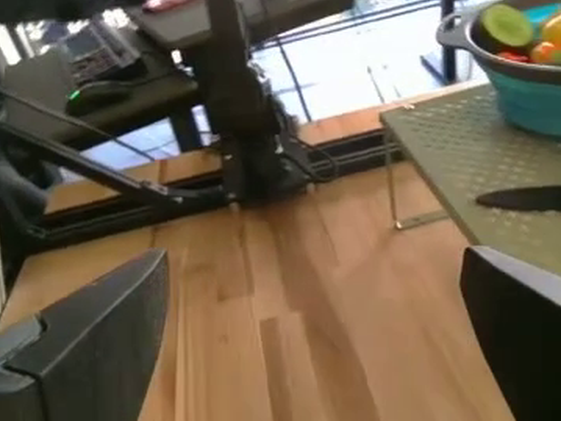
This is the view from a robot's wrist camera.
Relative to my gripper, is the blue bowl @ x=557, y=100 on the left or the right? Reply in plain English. The lateral correction needed for the blue bowl @ x=557, y=100 is to the right.
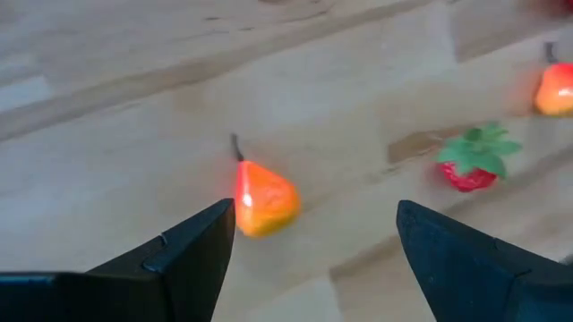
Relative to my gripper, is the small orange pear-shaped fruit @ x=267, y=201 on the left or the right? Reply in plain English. The lateral correction needed for the small orange pear-shaped fruit @ x=267, y=201 is to the left.
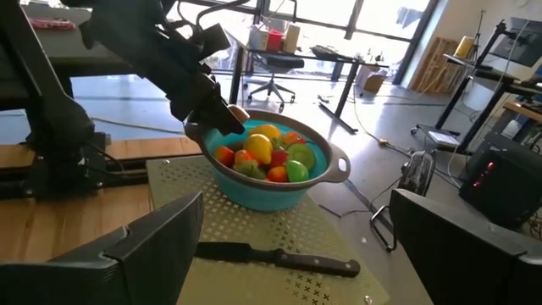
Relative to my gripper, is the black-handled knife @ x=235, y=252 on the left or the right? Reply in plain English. The lateral correction needed for the black-handled knife @ x=235, y=252 is to the left.
